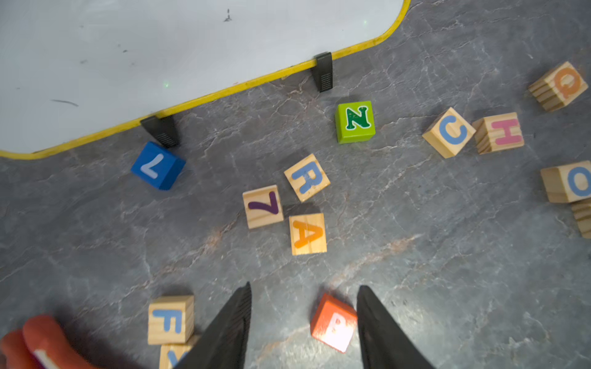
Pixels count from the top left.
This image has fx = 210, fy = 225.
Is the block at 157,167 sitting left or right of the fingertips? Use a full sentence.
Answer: Horizontally, the block at 157,167 is offset from the gripper to the left.
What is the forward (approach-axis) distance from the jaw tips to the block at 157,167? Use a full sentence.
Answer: The forward offset of the block at 157,167 from the gripper's fingertips along the approach axis is 9.9 centimetres.
